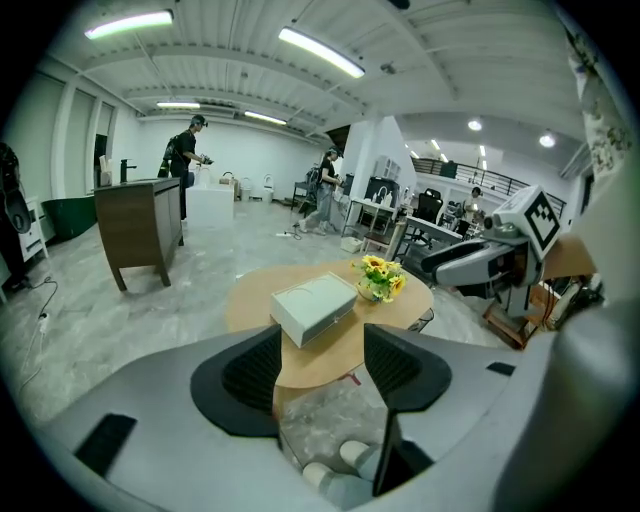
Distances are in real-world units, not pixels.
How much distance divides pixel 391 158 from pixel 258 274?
497.7 cm

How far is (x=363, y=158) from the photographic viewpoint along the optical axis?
267.2cm

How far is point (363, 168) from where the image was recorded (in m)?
2.713

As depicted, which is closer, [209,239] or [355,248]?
[209,239]

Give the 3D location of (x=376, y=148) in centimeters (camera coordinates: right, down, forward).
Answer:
(106.8, -215.2, 263.4)

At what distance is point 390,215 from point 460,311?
194.5cm

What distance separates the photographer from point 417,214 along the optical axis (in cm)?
281.5

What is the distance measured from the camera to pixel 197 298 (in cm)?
85.6

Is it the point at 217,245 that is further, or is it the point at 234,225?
the point at 234,225

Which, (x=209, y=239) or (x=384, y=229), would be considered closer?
(x=209, y=239)

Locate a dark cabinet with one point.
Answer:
(135,231)

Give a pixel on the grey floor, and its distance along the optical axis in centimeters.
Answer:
(211, 251), 142.7 centimeters

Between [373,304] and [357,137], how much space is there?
391.8 centimetres

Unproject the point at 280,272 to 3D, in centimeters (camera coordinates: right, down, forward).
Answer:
(-18.4, 8.2, 61.3)

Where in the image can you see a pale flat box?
(315, 309)

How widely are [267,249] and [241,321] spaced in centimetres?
151.5

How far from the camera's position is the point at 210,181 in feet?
13.028

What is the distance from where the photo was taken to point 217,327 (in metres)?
0.730

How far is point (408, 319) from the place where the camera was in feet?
1.678

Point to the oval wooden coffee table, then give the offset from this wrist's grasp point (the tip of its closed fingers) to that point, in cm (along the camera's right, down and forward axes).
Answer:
[255,301], offset (-22.7, 10.1, 33.3)

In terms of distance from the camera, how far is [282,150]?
4700 mm
